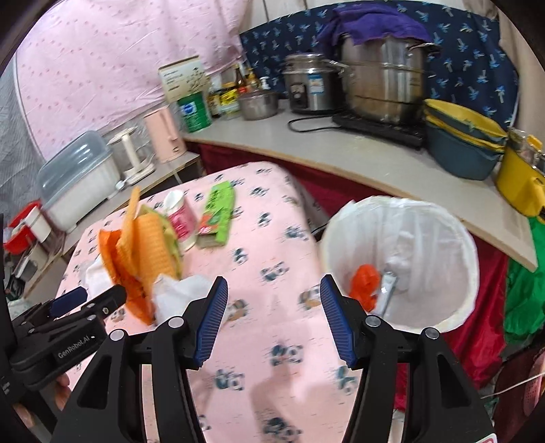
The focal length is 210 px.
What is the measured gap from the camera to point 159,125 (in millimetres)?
709

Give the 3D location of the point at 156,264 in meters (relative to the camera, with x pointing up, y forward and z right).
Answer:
(-0.048, 0.252, -0.160)

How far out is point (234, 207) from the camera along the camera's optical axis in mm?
415

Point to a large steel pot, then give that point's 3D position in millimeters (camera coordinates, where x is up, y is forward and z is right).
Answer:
(385, 82), at (372, 383, 282)

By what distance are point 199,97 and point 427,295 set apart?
1096mm

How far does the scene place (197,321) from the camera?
7.8 cm

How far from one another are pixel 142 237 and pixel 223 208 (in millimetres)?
177

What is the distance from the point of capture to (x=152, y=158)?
0.814 m

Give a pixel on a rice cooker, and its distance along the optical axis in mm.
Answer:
[312, 87], 635 mm

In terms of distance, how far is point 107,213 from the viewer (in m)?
0.606

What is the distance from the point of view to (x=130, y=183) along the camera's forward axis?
71.5cm

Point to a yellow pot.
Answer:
(521,177)

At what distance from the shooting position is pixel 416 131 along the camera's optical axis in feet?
1.392

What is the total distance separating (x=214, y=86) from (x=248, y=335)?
1.315 meters

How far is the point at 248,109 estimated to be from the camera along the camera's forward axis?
2.551 feet

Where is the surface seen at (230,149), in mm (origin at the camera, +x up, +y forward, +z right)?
(289, 715, -156)

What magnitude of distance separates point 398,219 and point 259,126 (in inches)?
23.60

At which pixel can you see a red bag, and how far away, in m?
(364, 283), 0.350 m

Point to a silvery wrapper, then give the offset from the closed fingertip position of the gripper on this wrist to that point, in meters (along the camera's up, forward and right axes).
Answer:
(387,296), offset (-0.109, 0.260, 0.241)

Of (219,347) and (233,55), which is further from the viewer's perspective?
(233,55)

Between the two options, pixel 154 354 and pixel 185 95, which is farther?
pixel 185 95

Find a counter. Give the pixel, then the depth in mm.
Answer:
(375, 160), 417 mm

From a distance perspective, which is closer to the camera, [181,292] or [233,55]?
[181,292]
